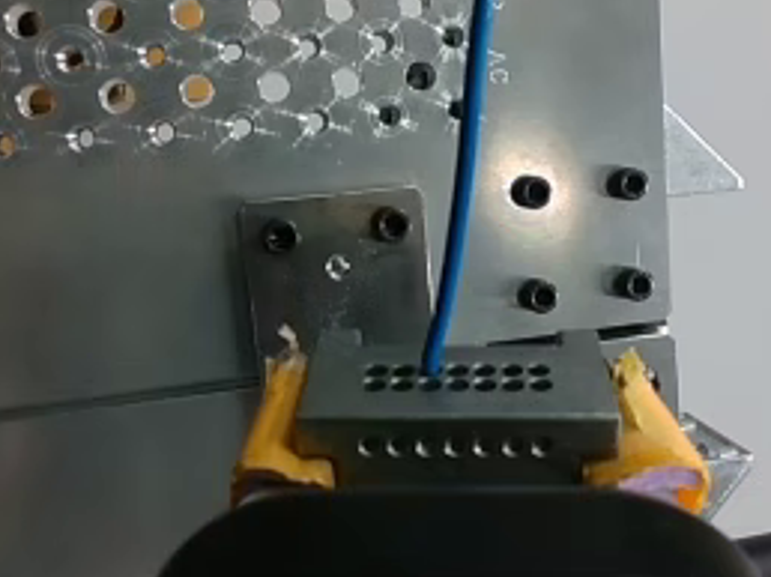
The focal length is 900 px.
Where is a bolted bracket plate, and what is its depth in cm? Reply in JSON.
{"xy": [330, 291], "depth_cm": 24.6}
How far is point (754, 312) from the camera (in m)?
0.320
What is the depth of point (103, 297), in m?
0.240
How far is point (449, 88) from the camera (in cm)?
25.2
